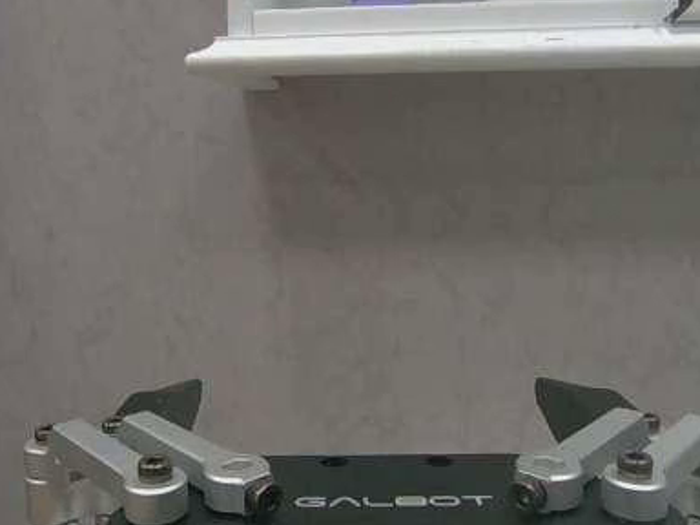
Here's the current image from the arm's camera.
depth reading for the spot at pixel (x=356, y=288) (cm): 57.7
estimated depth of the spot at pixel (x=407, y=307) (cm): 57.4
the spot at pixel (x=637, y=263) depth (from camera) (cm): 54.6
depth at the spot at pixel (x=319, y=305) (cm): 58.3
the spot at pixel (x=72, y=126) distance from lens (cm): 59.1
